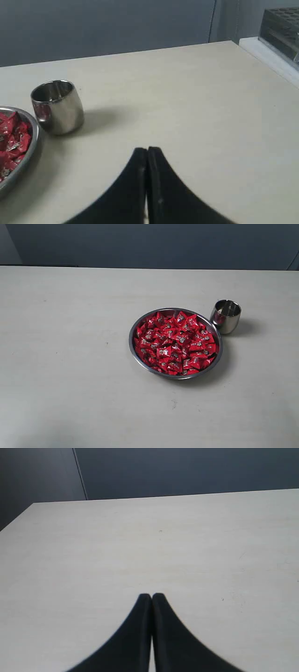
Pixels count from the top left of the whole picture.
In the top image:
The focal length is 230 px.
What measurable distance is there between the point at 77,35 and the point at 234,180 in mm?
772

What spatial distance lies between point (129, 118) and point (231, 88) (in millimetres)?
226

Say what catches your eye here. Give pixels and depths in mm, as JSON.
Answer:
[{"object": "small steel cup", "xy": [57, 106], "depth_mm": 356}]

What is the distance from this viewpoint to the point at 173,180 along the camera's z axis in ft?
0.276

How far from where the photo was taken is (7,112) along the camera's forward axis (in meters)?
0.407

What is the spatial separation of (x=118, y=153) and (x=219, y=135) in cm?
16.4

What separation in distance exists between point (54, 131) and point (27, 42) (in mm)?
604

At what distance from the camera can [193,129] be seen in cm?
38.8

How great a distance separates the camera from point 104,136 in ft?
1.269

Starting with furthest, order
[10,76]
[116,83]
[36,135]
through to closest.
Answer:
1. [10,76]
2. [116,83]
3. [36,135]

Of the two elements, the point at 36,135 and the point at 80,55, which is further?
the point at 80,55

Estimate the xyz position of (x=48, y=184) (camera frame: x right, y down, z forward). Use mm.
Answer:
(-137, 112, 315)

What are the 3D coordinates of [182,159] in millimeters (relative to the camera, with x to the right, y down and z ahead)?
(50, 84, 339)

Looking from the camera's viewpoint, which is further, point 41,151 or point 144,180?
point 41,151

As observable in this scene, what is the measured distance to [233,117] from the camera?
409 millimetres

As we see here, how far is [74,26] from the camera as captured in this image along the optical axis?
33.63 inches

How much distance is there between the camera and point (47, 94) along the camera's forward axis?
1.305ft

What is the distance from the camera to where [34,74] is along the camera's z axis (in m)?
0.579
